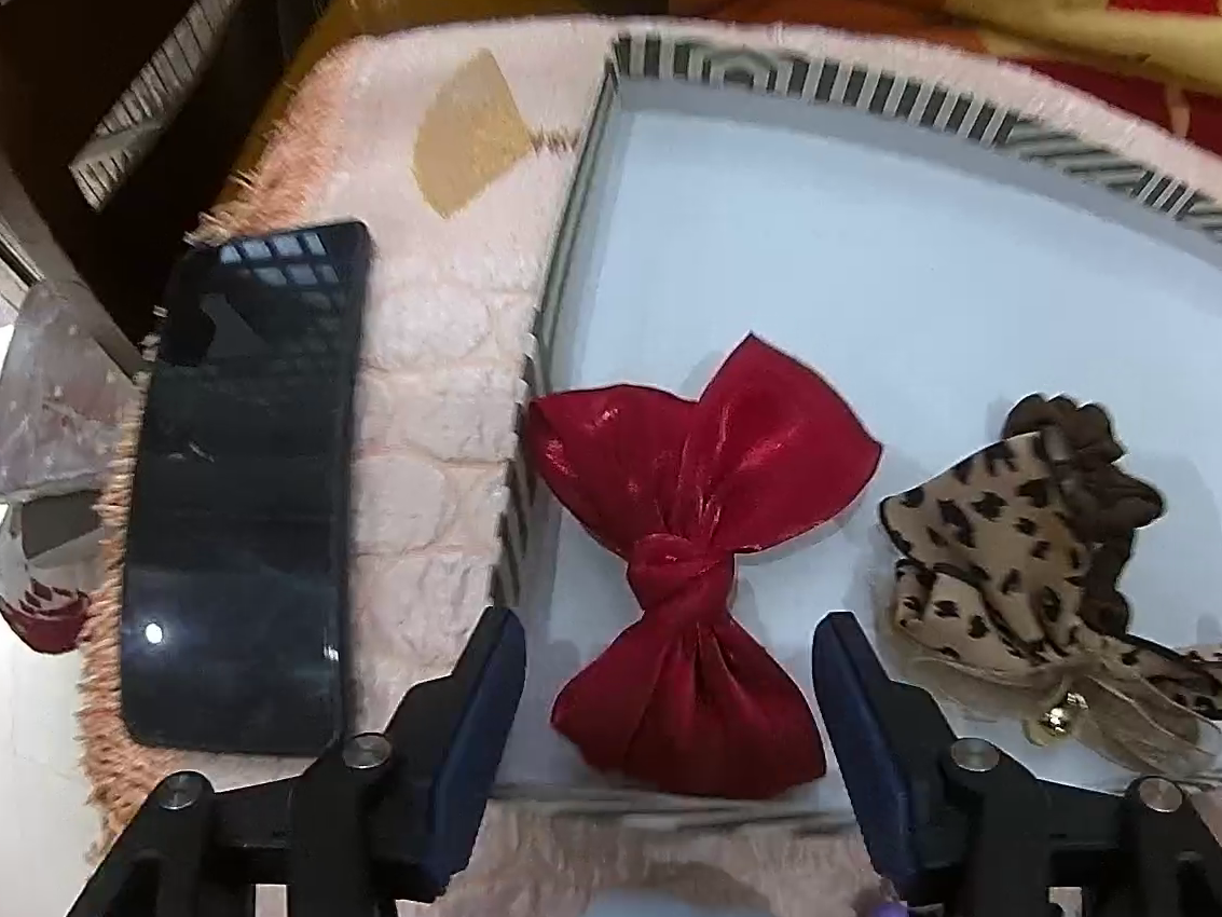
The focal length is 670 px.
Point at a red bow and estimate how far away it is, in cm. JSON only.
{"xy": [676, 487], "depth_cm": 14.4}
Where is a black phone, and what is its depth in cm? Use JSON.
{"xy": [239, 506], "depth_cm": 15.2}
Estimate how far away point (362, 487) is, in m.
0.165
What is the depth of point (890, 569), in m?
0.168
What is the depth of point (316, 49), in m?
0.239
